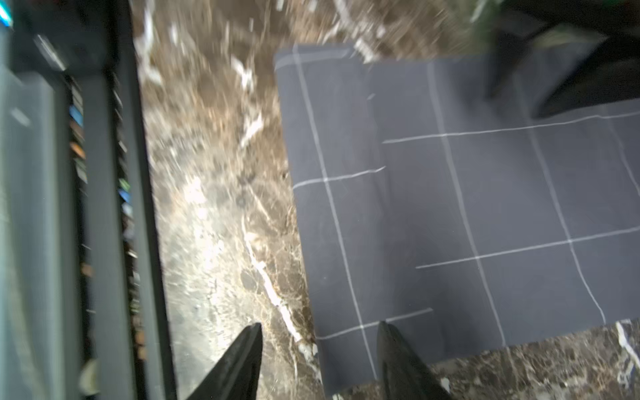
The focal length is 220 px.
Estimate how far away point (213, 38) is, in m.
0.199
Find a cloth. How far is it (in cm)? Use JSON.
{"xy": [502, 194], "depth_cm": 18.2}
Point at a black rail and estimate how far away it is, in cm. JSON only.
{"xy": [114, 207], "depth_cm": 15.6}
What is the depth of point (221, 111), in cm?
18.6
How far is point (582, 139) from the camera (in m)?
0.198
